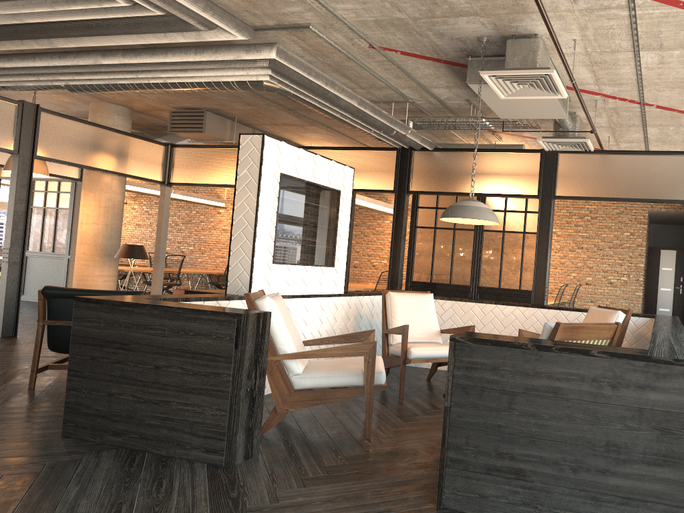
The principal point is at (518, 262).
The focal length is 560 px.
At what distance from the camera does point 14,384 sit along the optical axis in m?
4.36

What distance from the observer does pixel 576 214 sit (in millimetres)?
11621

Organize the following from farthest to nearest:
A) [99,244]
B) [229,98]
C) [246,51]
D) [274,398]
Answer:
[99,244] → [229,98] → [246,51] → [274,398]

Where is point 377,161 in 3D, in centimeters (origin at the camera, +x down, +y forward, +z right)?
(-135, 752, -191)

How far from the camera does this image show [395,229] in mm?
7400

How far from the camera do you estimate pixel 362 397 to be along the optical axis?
478 cm

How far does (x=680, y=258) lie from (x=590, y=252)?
314 cm

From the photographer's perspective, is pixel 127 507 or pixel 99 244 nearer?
pixel 127 507

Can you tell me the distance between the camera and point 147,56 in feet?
15.1

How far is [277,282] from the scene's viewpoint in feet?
15.3

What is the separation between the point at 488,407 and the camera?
2624 mm

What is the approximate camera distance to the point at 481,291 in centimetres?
814

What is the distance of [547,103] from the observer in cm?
549

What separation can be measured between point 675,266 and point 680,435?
11554 millimetres

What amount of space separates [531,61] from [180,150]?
6470 millimetres

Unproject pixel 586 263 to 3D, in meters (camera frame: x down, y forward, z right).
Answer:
(0.03, 11.54, 1.41)

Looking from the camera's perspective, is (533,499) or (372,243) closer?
(533,499)

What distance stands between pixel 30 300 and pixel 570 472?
12.2 metres

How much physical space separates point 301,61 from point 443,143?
161 inches

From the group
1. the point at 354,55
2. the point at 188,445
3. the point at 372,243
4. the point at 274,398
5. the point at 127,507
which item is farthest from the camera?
the point at 372,243

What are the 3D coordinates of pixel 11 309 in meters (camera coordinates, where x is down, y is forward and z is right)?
(0.56, 6.50, -5.92)

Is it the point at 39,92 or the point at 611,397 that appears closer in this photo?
the point at 611,397

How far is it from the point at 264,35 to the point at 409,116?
198cm
